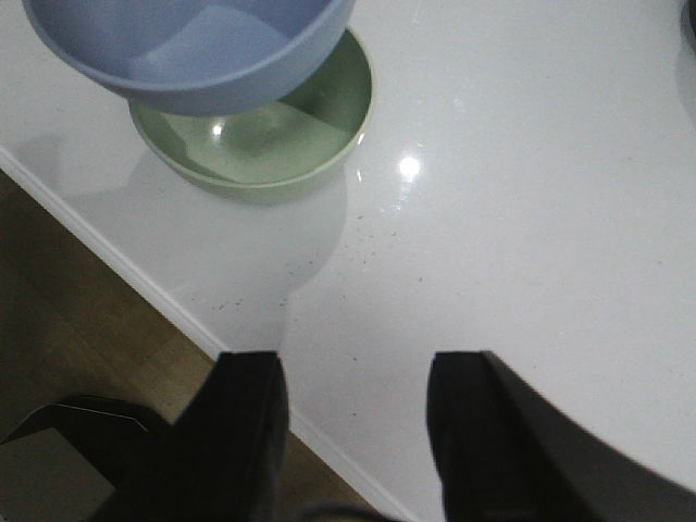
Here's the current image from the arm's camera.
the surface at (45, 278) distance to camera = 1.02 metres
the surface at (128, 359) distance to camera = 0.97 metres
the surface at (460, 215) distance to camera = 0.34 metres
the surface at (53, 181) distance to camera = 0.33 metres
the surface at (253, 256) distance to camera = 0.32 metres
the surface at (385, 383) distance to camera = 0.29 metres
